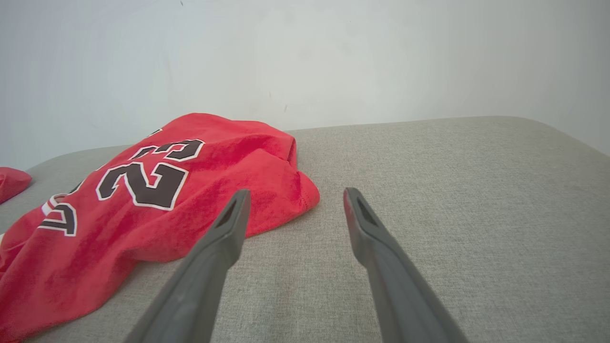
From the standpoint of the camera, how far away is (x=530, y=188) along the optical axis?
0.225m

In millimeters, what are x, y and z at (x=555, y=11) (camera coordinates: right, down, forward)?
(486, -351, 411)

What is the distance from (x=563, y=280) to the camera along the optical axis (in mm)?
151

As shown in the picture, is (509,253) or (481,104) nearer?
(509,253)

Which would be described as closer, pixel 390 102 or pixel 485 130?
pixel 485 130

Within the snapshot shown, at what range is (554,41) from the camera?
437mm

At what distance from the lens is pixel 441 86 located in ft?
1.685

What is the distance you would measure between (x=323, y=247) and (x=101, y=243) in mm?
187

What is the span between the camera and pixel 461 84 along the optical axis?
506 mm

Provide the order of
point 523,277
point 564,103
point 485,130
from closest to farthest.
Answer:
point 523,277 < point 485,130 < point 564,103

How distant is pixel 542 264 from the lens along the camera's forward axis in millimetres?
161

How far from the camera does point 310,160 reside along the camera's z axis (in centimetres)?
31.0

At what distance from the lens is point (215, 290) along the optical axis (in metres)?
0.072

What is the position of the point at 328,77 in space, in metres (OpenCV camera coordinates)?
(0.050, -0.259, 0.529)

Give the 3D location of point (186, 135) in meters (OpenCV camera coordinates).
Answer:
(-0.146, -0.067, 0.279)

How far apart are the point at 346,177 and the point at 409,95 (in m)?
0.384

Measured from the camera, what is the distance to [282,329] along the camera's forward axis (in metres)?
0.151

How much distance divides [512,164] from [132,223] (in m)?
0.398

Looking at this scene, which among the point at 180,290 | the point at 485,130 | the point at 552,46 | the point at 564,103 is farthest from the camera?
the point at 564,103

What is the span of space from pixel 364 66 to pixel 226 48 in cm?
31.5

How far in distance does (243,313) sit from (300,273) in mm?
49

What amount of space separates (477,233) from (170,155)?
0.938 ft

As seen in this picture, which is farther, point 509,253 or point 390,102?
point 390,102
